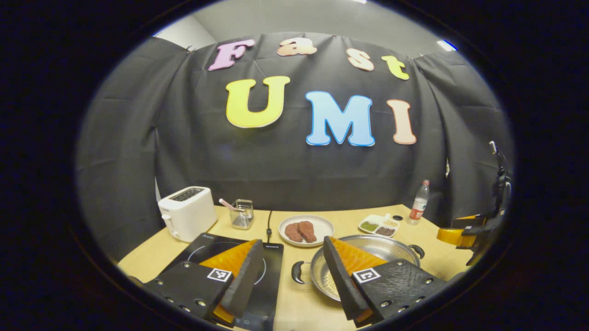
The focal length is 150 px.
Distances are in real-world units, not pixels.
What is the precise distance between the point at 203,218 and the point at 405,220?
879mm

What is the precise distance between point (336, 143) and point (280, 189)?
1.283 feet

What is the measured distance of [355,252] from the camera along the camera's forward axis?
10.8cm

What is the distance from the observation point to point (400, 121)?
0.680m

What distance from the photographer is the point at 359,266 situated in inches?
3.20

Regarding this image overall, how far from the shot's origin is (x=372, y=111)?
68.1 cm

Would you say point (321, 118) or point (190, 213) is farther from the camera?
point (321, 118)

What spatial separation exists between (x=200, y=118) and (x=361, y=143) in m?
0.906

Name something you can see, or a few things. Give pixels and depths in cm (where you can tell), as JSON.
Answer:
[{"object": "black induction cooktop", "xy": [271, 269], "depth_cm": 27.9}, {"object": "plate", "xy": [322, 226], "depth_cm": 55.5}, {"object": "steel pot", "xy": [389, 248], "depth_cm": 29.4}, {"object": "white toaster", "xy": [186, 218], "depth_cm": 36.9}, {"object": "small wire basket", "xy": [241, 213]}]

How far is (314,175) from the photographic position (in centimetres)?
74.5

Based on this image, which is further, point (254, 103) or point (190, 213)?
point (254, 103)

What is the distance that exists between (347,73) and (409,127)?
0.537m

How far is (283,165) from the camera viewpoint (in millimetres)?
733

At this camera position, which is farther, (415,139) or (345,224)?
(415,139)

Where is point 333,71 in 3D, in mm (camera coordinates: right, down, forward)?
(226, -637, 652)

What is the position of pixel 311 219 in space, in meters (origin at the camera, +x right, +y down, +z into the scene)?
(0.072, 0.249, 0.600)

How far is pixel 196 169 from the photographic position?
0.712 metres

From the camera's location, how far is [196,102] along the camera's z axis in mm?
652
